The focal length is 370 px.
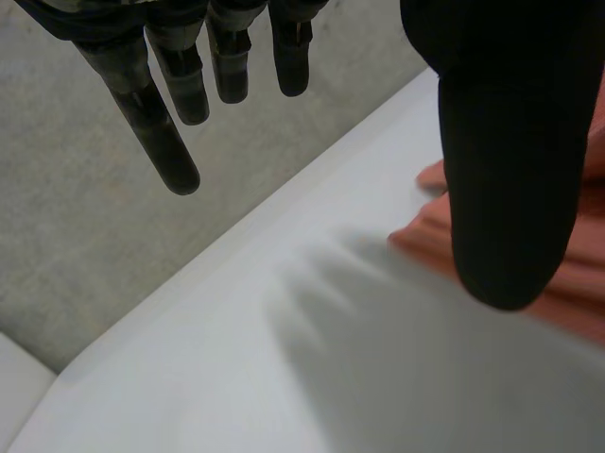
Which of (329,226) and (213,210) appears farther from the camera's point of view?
(213,210)

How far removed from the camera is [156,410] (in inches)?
10.01

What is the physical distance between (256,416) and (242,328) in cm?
9.2

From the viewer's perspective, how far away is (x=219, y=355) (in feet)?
0.847

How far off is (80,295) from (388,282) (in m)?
0.540

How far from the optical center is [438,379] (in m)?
0.134

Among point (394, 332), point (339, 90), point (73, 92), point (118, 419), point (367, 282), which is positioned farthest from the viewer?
point (339, 90)

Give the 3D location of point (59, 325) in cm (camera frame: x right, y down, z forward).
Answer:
(-37.8, 14.8, 56.9)

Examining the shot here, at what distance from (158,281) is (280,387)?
46.0cm

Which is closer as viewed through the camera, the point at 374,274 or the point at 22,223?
the point at 374,274

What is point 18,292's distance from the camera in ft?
1.792

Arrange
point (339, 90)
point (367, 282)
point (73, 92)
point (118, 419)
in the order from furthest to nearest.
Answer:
1. point (339, 90)
2. point (73, 92)
3. point (118, 419)
4. point (367, 282)

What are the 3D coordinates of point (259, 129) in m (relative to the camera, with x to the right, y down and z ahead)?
(-0.069, -0.158, 0.585)

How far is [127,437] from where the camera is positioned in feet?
0.817

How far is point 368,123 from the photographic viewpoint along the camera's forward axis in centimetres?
56.6

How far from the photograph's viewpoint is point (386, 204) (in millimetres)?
287

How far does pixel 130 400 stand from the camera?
0.296m

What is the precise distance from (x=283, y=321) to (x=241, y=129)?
16.15 inches

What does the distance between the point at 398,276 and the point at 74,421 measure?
0.341 meters

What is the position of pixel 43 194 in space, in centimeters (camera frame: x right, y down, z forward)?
(-37.3, -5.0, 52.9)

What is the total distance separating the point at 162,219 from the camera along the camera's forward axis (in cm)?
57.5

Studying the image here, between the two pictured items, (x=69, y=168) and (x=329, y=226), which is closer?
(x=329, y=226)

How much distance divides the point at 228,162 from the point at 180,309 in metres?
0.259
